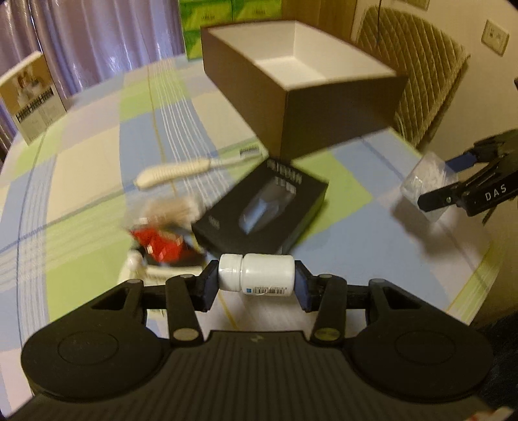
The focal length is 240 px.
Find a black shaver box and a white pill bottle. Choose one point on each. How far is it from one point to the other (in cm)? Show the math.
Black shaver box: pixel (267, 211), depth ≈ 22.9 cm
White pill bottle: pixel (252, 274), depth ≈ 13.8 cm
Difference in the image plane ≈ 3.7 cm
Depth difference = 22.9 − 13.8 = 9.1 cm
Straight-line distance = √(difference in the image plane² + depth difference²) = √(3.7² + 9.1²) = 9.8 cm
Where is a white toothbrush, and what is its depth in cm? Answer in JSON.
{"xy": [159, 174], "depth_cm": 30.3}
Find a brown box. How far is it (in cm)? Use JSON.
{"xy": [306, 89], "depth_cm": 23.9}
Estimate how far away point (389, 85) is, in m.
0.29
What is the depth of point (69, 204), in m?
0.28
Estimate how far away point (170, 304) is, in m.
0.08
